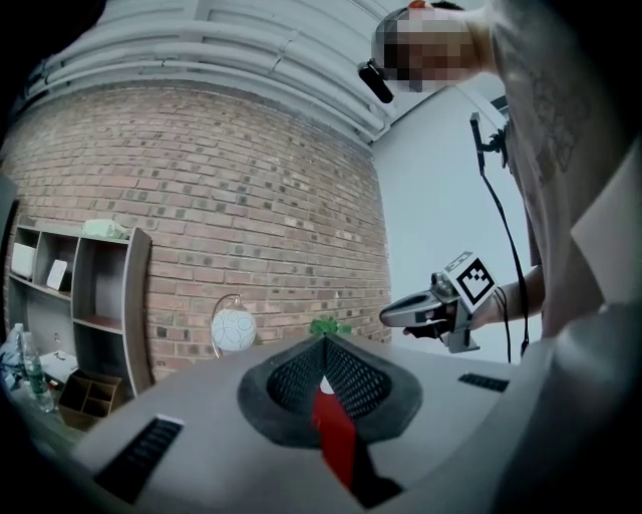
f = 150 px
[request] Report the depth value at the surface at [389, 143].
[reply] Close to 124.5 cm.
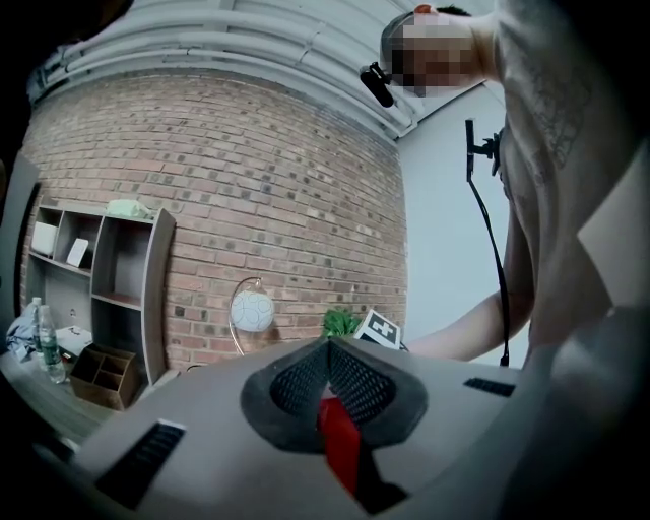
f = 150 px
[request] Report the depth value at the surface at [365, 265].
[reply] Close to 89.9 cm.
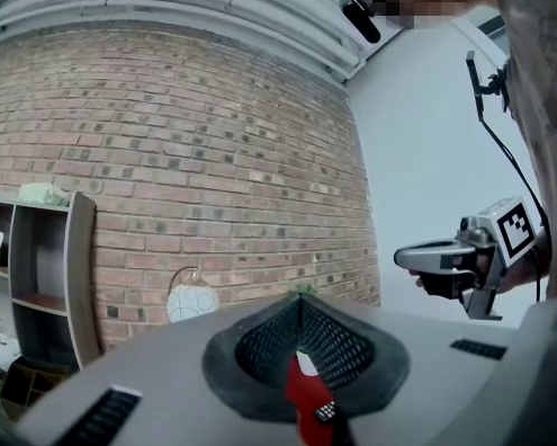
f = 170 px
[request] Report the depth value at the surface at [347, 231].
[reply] Close to 91.5 cm.
